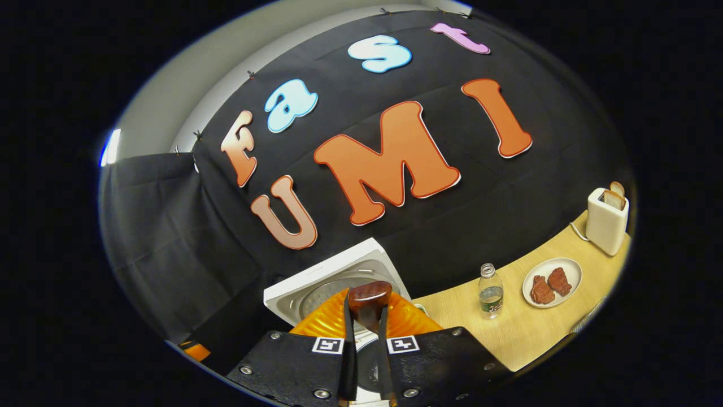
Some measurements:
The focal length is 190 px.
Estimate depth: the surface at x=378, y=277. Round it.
~0.26 m
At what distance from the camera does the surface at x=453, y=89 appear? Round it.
~0.38 m
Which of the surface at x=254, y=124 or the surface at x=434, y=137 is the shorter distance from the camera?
The surface at x=434, y=137
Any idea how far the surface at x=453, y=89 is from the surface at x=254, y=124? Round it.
~0.76 m
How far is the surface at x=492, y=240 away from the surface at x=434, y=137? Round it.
~0.42 m
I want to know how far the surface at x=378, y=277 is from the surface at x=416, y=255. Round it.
~0.34 m
